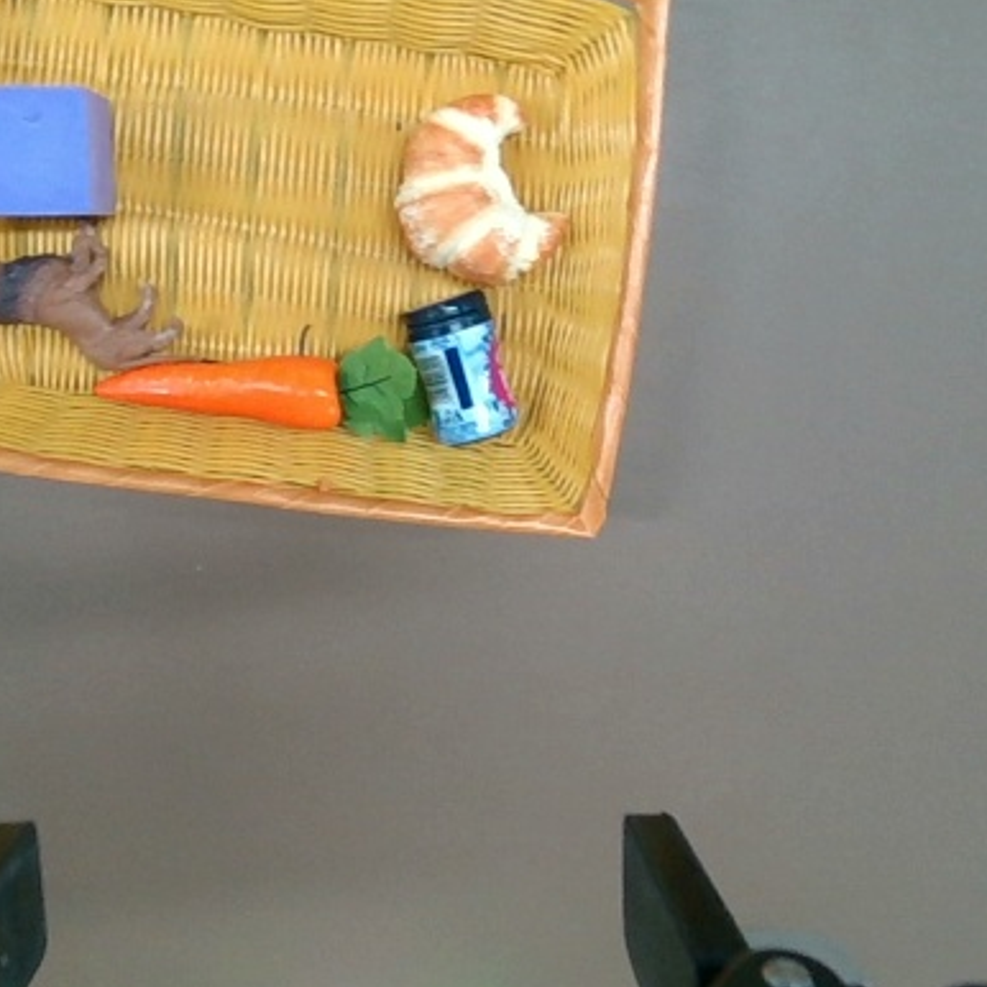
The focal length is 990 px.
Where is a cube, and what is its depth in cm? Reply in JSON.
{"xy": [34, 136], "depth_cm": 49.2}
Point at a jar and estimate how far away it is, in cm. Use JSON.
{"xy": [451, 333], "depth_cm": 53.0}
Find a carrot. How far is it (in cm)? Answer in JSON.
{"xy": [290, 392], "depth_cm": 54.8}
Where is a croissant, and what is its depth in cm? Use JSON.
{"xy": [466, 226], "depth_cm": 51.6}
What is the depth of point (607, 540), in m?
0.598
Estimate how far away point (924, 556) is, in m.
0.602
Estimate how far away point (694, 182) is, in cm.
55.6
